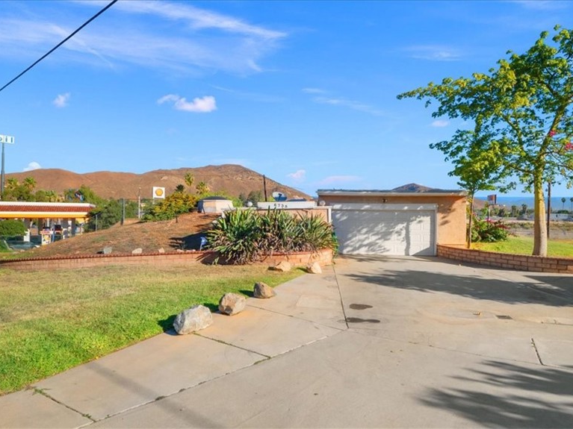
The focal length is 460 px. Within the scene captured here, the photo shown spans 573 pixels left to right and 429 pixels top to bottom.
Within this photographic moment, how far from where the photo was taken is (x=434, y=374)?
4.95 metres

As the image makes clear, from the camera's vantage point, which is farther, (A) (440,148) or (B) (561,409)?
(A) (440,148)

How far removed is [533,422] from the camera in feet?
12.4

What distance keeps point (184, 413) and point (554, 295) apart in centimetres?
842

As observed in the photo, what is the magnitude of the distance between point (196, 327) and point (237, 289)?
2.61 metres

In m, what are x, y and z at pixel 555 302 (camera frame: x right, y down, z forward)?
(5.31, 1.74, 8.64)

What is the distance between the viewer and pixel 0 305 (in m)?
8.66

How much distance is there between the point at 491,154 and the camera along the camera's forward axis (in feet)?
42.0

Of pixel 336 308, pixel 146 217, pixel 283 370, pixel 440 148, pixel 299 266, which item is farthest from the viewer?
pixel 146 217

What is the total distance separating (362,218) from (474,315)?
11286mm

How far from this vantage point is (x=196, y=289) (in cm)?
919

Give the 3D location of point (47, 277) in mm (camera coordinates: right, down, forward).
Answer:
(-5949, 1590, 11862)

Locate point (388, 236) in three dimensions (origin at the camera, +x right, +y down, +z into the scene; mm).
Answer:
(4217, 901, 18614)

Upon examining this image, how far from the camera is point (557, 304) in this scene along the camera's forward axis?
8419mm

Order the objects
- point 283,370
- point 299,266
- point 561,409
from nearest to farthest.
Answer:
1. point 561,409
2. point 283,370
3. point 299,266

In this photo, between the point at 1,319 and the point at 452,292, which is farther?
the point at 452,292

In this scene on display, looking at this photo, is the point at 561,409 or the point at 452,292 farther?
the point at 452,292

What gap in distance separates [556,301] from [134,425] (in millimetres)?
8102

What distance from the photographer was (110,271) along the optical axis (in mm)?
11914

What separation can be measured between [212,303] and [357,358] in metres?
3.34

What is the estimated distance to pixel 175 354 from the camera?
230 inches

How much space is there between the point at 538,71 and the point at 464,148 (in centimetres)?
306

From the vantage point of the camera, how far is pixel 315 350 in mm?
5902
